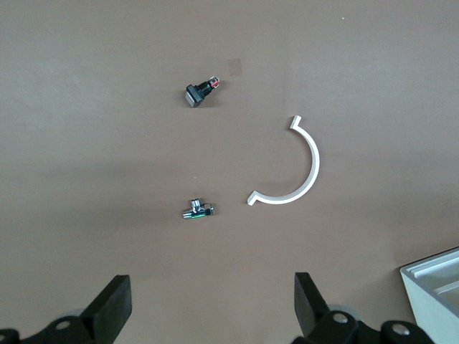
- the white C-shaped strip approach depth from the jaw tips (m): 0.386
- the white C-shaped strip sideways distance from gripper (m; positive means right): 0.057
